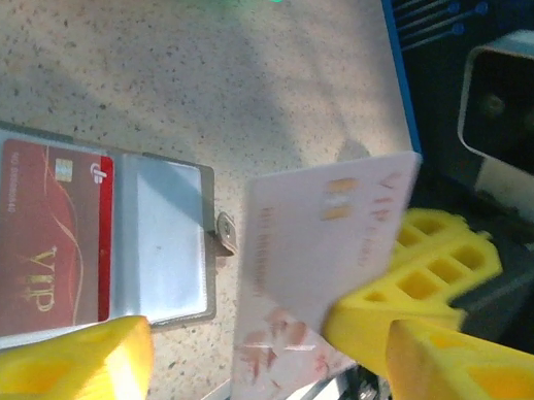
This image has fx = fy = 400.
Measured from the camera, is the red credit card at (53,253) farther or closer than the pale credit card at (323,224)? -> farther
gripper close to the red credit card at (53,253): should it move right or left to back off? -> right
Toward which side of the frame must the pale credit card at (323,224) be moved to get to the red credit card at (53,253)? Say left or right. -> left
